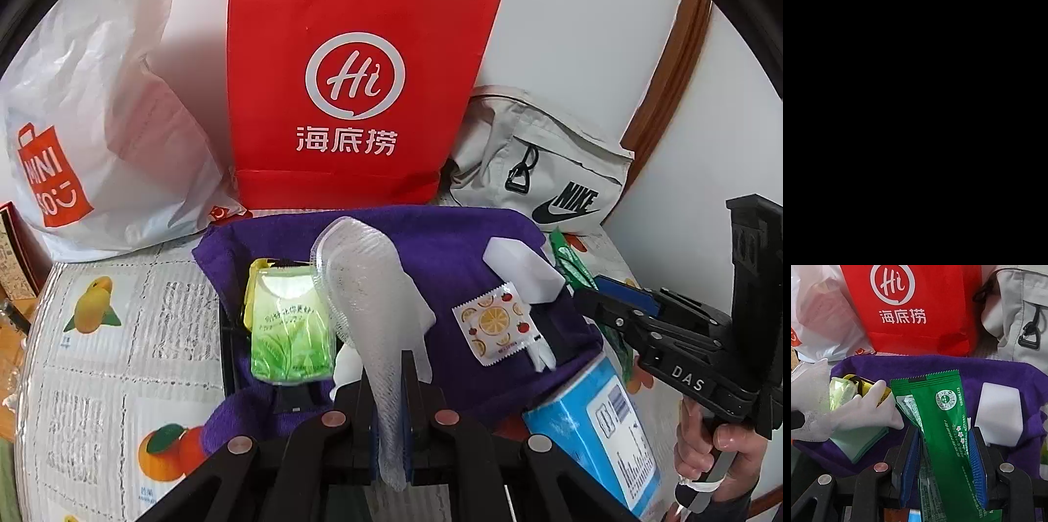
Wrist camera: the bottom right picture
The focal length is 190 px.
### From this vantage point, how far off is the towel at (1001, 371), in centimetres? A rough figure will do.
It's about 26 centimetres away.

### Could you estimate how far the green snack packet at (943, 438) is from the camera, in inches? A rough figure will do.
I'd say 5 inches.

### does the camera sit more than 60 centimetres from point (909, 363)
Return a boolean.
False

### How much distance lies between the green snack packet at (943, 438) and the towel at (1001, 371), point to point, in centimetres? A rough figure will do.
18 centimetres

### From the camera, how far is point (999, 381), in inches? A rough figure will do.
Looks like 10 inches.

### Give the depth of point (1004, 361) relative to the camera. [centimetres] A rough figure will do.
That's 26 centimetres.

